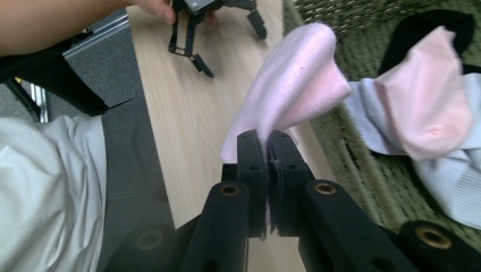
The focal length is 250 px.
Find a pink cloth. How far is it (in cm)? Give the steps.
Pixel: (421, 93)
Opposite edges: (411, 49), (438, 157)
Size in the image = sqrt((438 - 411)**2 + (157 - 49)**2) = 111 px
Physical size ~ 11.7 cm
Distance = focal length * physical size / size in the image = 250 * 11.7 / 111 = 26.4 cm
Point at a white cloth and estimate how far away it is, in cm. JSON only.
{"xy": [52, 154], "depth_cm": 38.8}
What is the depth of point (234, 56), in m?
0.37
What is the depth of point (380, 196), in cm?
18.2
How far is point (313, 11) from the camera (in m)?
0.27
